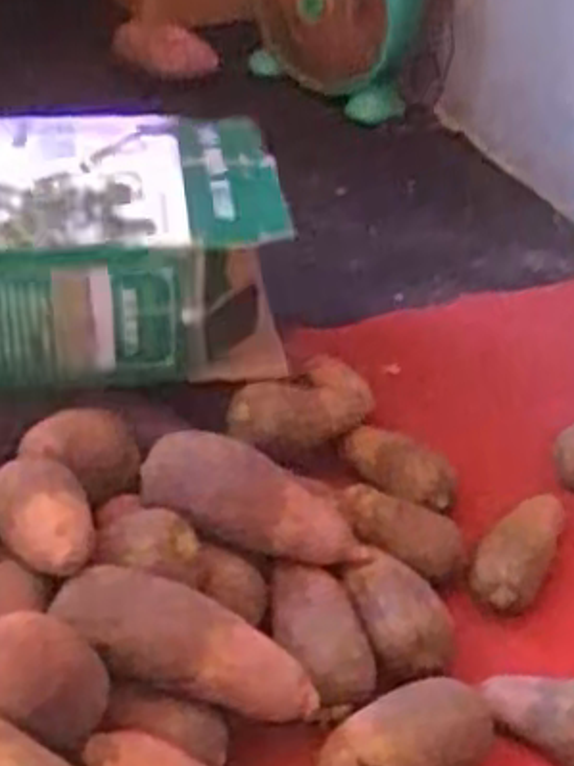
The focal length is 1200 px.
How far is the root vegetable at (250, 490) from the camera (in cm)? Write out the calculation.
Edges: (152, 445), (358, 556)
Real size ≈ 19.8 cm
Size in pixels = √((358 − 152)² + (556 − 445)²) = 234 px
Distance from the camera = focal length × real size ÷ size in pixels = 1200 × 19.8 ÷ 234 = 101.5 cm
